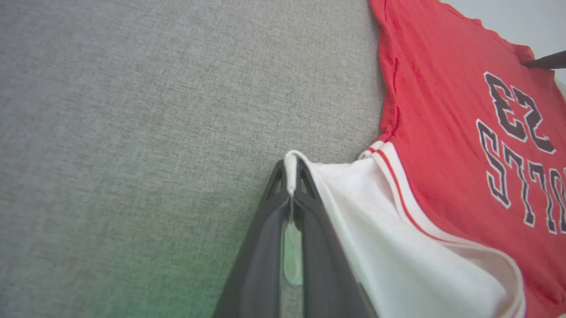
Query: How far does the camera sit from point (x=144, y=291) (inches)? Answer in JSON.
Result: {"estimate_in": 3.2}
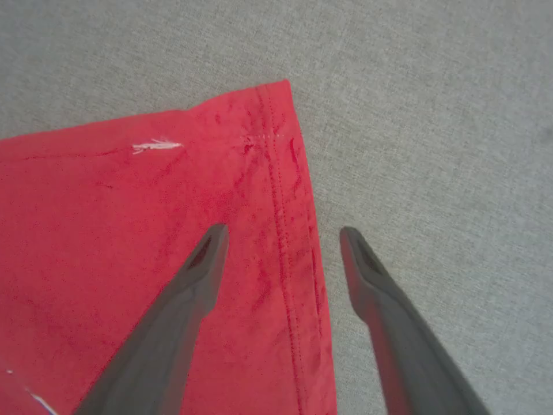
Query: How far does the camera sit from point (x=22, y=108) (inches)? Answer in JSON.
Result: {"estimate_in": 5.6}
